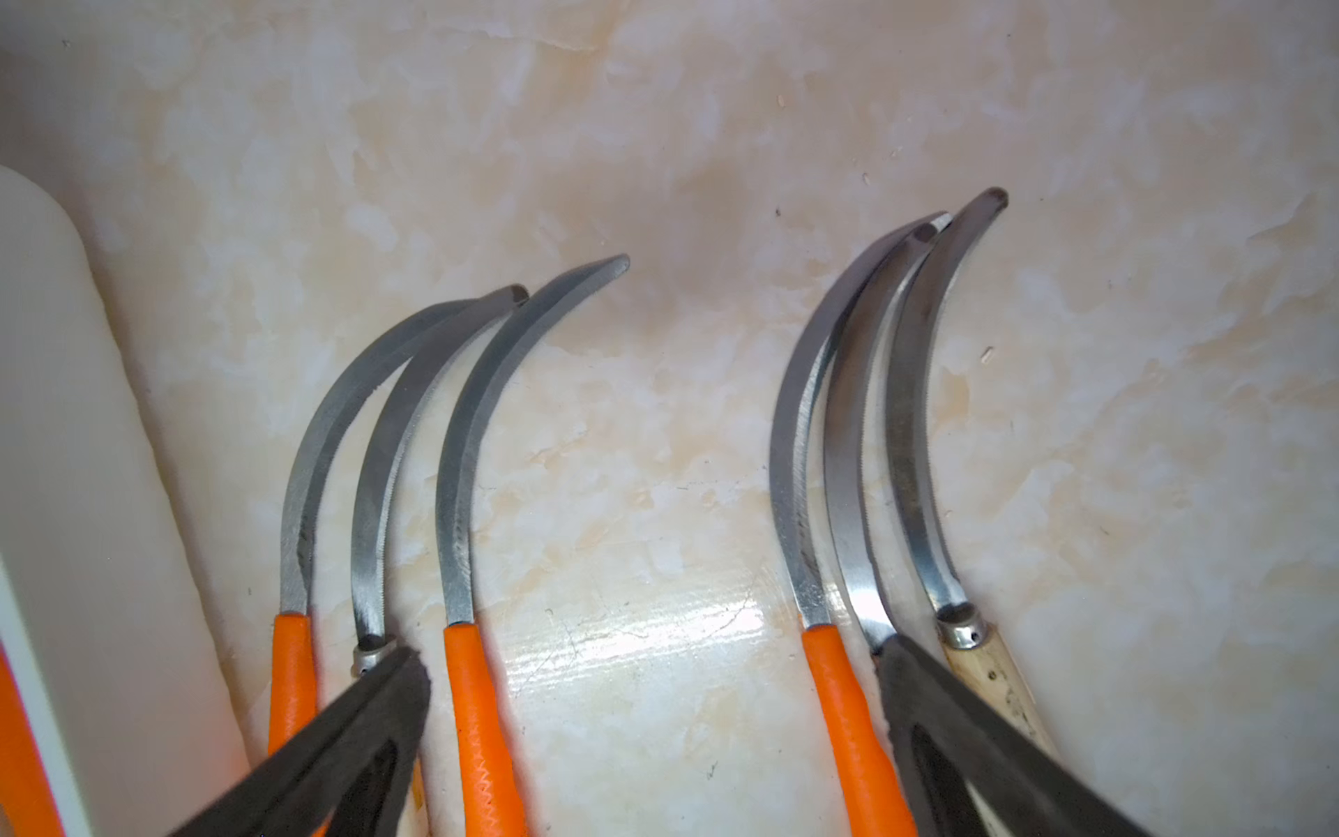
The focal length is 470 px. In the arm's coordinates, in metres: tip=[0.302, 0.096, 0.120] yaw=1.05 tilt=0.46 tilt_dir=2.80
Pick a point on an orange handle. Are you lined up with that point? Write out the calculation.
Orange handle: pixel (495, 812)
Where the gripper would land: (679, 524)
Offset right in the image ≈ -0.078 m
Offset up in the image ≈ -0.116 m
Image right, in the arm's axes = (cos(yaw), sin(yaw)) = (cos(1.05), sin(1.05)) = (0.498, 0.867)
Image up, in the arm's axes = (-sin(yaw), cos(yaw)) = (-0.867, 0.498)
Move = offset right × image right + offset up × image up = -0.078 × (0.498, 0.867) + (-0.116) × (-0.867, 0.498) = (0.062, -0.125) m
New position = tip + move = (0.302, 0.096) + (0.062, -0.125) = (0.364, -0.029) m
Length of the move = √(0.062² + (-0.125)²) = 0.140 m
Lined up (within 0.02 m)? 0.140 ≥ 0.02, so no
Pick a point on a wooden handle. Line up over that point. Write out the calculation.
Wooden handle: pixel (983, 667)
Where the gripper would land: (679, 524)
Offset right in the image ≈ 0.121 m
Offset up in the image ≈ -0.046 m
Image right, in the arm's axes = (cos(yaw), sin(yaw)) = (cos(1.05), sin(1.05)) = (0.498, 0.867)
Image up, in the arm's axes = (-sin(yaw), cos(yaw)) = (-0.867, 0.498)
Move = offset right × image right + offset up × image up = 0.121 × (0.498, 0.867) + (-0.046) × (-0.867, 0.498) = (0.100, 0.082) m
New position = tip + move = (0.302, 0.096) + (0.100, 0.082) = (0.402, 0.178) m
Length of the move = √(0.100² + 0.082²) = 0.129 m
Lined up before moving (within 0.02 m)? 0.129 ≥ 0.02, so no
